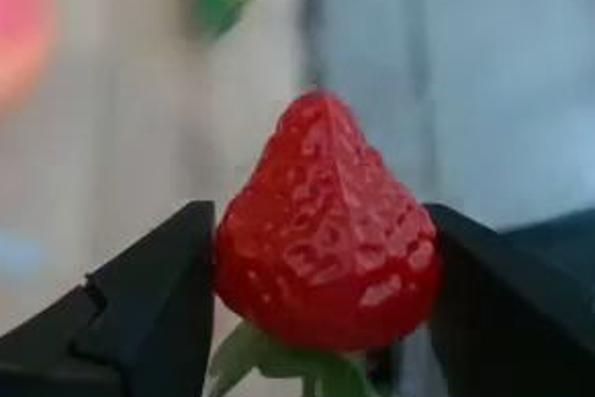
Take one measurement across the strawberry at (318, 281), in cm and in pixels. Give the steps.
Actual size ~ 2.9 cm
Edge pixels: (215, 238), (419, 323)
Apparent size = sqrt((419 - 215)**2 + (323 - 238)**2) = 221 px
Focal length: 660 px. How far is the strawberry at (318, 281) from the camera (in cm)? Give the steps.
Depth = focal length * actual size / apparent size = 660 * 2.9 / 221 = 8.7 cm
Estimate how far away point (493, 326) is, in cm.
7.7
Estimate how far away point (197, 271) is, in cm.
8.3
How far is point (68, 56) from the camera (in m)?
0.282
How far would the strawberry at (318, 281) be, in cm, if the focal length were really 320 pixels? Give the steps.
Depth = focal length * actual size / apparent size = 320 * 2.9 / 221 = 4.2 cm
